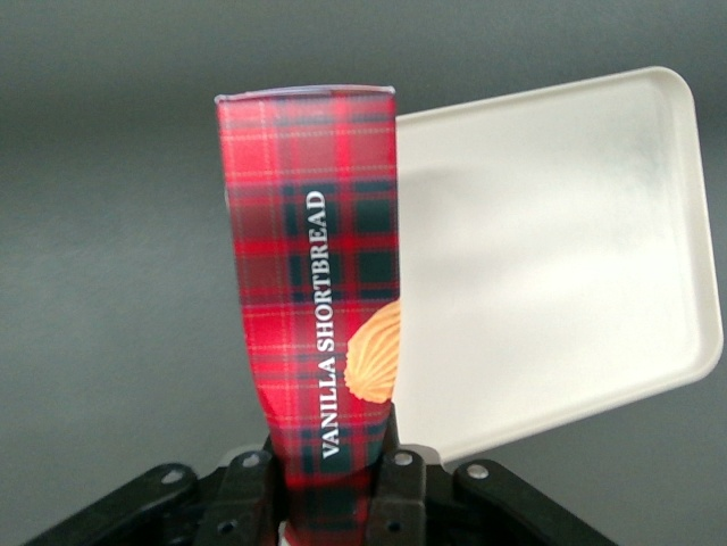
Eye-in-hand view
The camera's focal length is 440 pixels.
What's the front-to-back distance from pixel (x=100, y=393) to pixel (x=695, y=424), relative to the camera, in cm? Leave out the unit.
9.3

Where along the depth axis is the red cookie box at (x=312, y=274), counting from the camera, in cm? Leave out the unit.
10.1

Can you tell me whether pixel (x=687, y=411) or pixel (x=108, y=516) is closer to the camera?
pixel (x=108, y=516)

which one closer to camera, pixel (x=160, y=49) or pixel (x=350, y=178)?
pixel (x=350, y=178)

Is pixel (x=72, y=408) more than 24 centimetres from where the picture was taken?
yes

